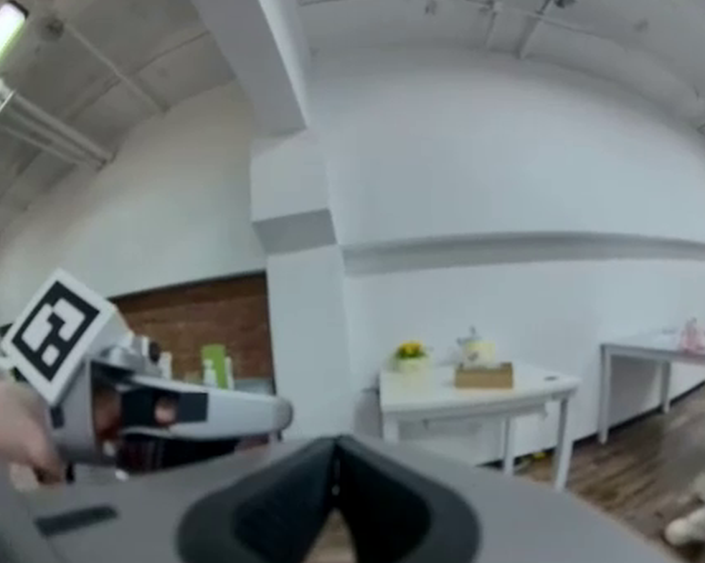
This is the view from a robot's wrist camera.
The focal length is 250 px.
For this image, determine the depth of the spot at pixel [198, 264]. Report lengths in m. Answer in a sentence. Relative to the camera, the spot at pixel [198, 264] sits at a depth of 1.41 metres.
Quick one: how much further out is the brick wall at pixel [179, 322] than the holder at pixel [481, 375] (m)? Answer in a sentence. The distance from the camera to the brick wall at pixel [179, 322] exceeds that to the holder at pixel [481, 375] by 0.66 metres.
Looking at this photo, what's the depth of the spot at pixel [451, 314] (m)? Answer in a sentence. Along the camera's viewing axis, the spot at pixel [451, 314] is 1.38 metres out.
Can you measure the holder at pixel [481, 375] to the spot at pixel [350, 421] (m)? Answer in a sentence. A string stretched from the holder at pixel [481, 375] to the spot at pixel [350, 421] would measure 0.68 metres.
